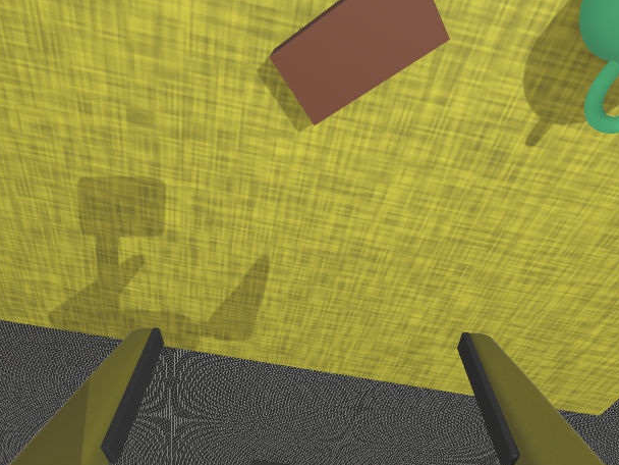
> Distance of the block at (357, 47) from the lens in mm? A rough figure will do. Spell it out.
two hundred forty millimetres
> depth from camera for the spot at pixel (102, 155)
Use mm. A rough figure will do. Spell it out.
three hundred eighteen millimetres
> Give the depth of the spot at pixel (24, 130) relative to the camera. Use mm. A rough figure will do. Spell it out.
three hundred seven millimetres
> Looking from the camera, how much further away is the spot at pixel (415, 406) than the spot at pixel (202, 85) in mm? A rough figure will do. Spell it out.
one thousand four hundred four millimetres
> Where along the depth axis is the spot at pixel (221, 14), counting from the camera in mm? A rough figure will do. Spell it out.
two hundred fifty-eight millimetres
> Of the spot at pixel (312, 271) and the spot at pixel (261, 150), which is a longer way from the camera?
the spot at pixel (312, 271)
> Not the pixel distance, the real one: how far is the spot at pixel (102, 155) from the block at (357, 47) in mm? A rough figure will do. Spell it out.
two hundred twenty-one millimetres
